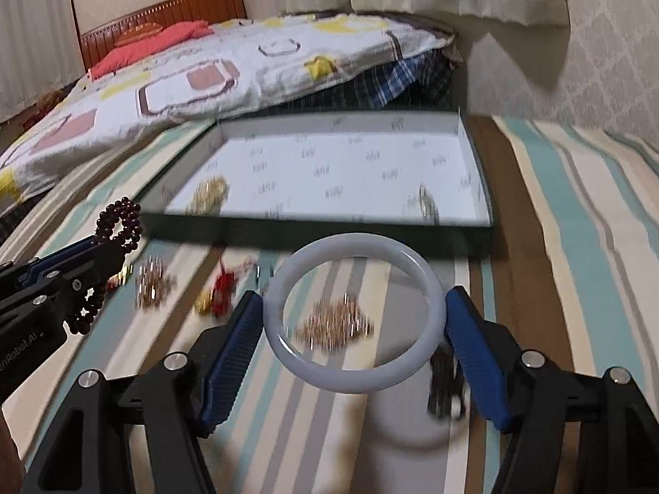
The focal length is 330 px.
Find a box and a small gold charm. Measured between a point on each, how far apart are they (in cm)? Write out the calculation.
Box: pixel (402, 176), depth ≈ 32.3 cm
Small gold charm: pixel (334, 323), depth ≈ 20.0 cm
Gap in the image plane ≈ 12.4 cm
Depth gap = 32.3 - 20.0 = 12.3 cm
Straight-line distance = √(gap in the image plane² + depth gap²) = √(12.4² + 12.3²) = 17.5 cm
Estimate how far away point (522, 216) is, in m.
0.259
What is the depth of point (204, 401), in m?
0.064
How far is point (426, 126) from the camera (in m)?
0.387
